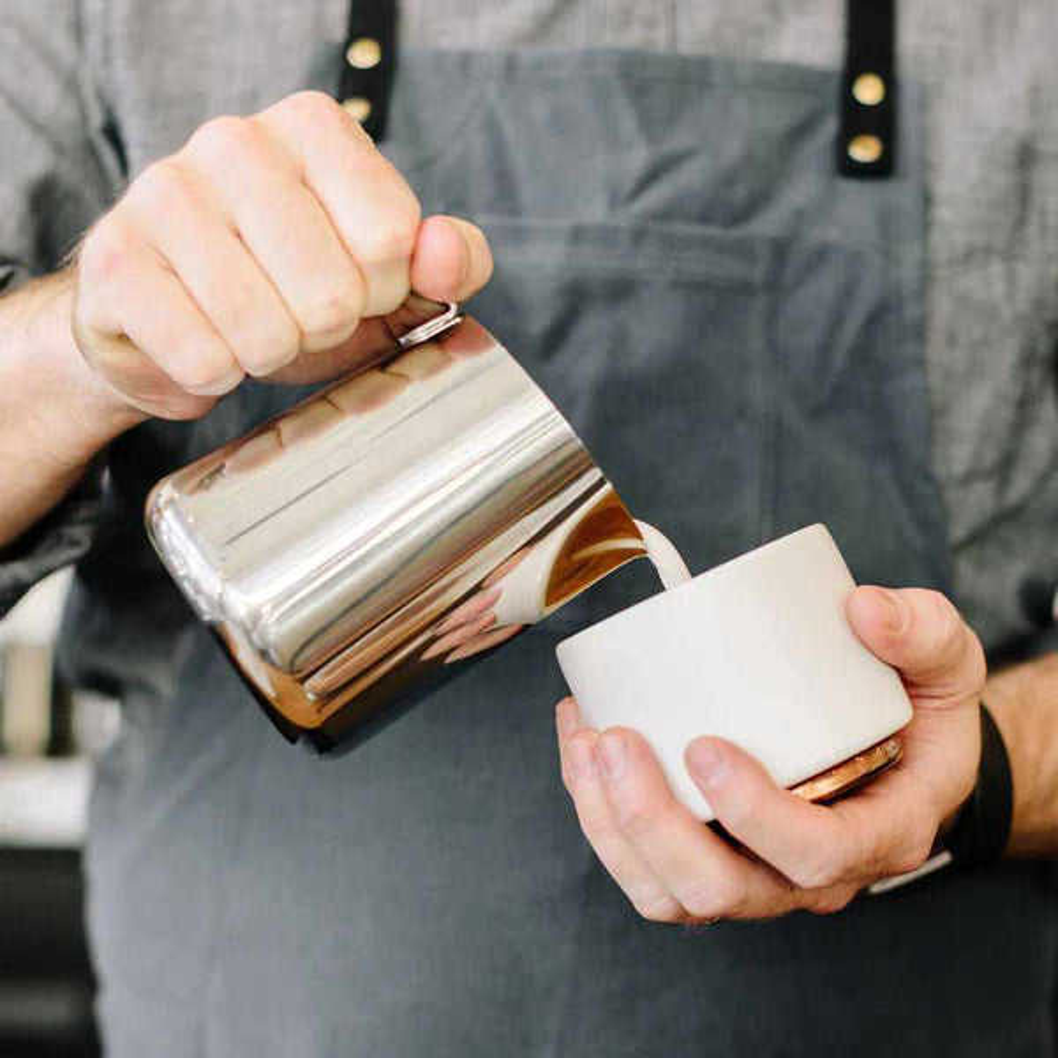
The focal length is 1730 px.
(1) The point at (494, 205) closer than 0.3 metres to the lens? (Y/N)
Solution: N
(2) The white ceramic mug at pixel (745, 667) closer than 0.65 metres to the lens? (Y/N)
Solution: Y
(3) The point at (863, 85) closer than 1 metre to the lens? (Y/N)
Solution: Y
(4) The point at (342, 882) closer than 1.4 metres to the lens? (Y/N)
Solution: Y
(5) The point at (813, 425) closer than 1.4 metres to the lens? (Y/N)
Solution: Y
